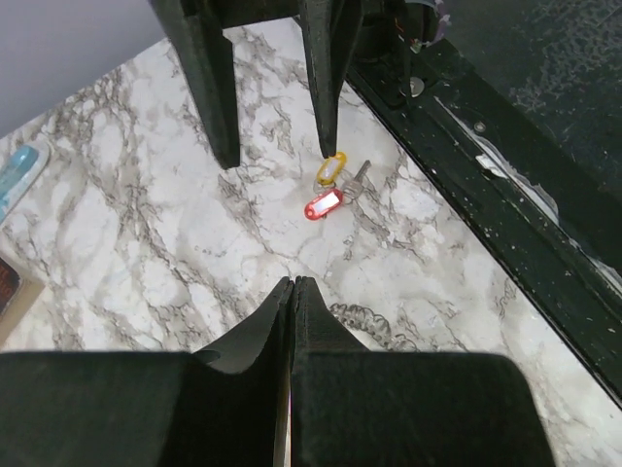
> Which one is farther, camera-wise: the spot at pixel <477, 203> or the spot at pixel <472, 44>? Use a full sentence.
Between the spot at pixel <477, 203> and the spot at pixel <472, 44>, the one lying at greater depth is the spot at pixel <472, 44>.
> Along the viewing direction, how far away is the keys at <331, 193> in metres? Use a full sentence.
In this image, the depth of the keys at <331, 193> is roughly 0.439 m.
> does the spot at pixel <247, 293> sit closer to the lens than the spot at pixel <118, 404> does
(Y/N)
N.
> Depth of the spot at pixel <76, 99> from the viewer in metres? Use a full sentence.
From the lens, the spot at pixel <76, 99> is about 0.604 m away.
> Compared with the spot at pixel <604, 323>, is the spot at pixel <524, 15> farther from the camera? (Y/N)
Y.
